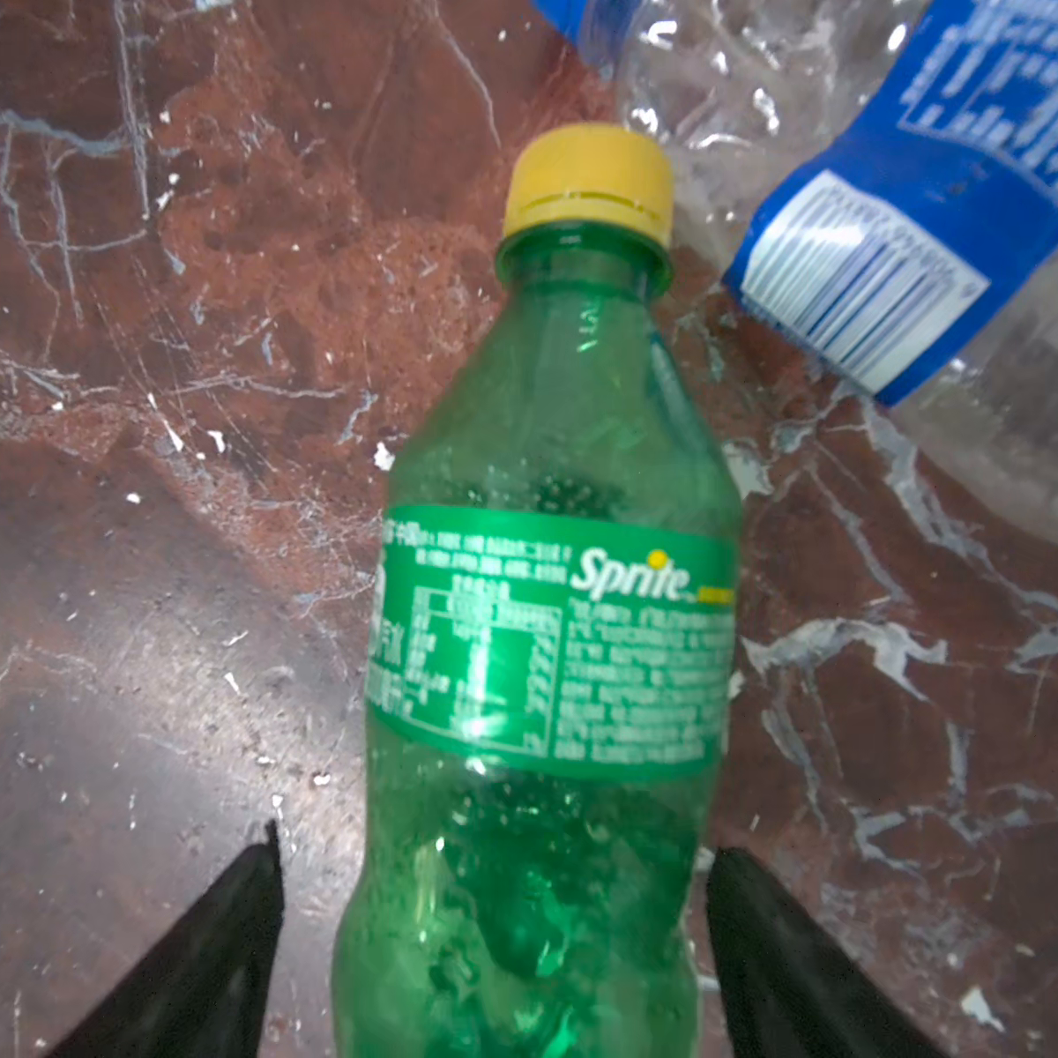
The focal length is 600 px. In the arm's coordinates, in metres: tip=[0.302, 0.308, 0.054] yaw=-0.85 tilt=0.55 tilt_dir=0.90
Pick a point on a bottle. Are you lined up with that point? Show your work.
Bottle: at (558, 567)
Going straight down, the gripper lands at: (501, 781)
Gap right in the picture: about 0.013 m
Gap up in the picture: about 0.045 m
Picture right, in the arm's axes = (cos(yaw), sin(yaw)) = (cos(-0.85), sin(-0.85)) = (0.660, -0.751)
Picture up, in the arm's axes = (-sin(yaw), cos(yaw)) = (0.751, 0.660)
Move = gap right * picture right + gap up * picture up = 0.013 * (0.660, -0.751) + 0.045 * (0.751, 0.660) = (0.042, 0.020) m
New position = tip + move = (0.302, 0.308) + (0.042, 0.020) = (0.344, 0.328) m
Distance to move = sqrt(0.042^2 + 0.020^2) = 0.047 m
Lined up (within 0.02 m)? 0.047 >= 0.02, so no
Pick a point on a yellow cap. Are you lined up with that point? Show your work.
Yellow cap: at (593, 170)
Going straight down, the gripper lands at: (501, 781)
Gap right in the picture: about 0.020 m
Gap up in the picture: about 0.105 m
Picture right, in the arm's axes = (cos(yaw), sin(yaw)) = (cos(-0.85), sin(-0.85)) = (0.660, -0.751)
Picture up, in the arm's axes = (-sin(yaw), cos(yaw)) = (0.751, 0.660)
Move = gap right * picture right + gap up * picture up = 0.020 * (0.660, -0.751) + 0.105 * (0.751, 0.660) = (0.092, 0.054) m
New position = tip + move = (0.302, 0.308) + (0.092, 0.054) = (0.394, 0.362) m
Distance to move = sqrt(0.092^2 + 0.054^2) = 0.107 m
Lined up (within 0.02 m)? 0.107 >= 0.02, so no
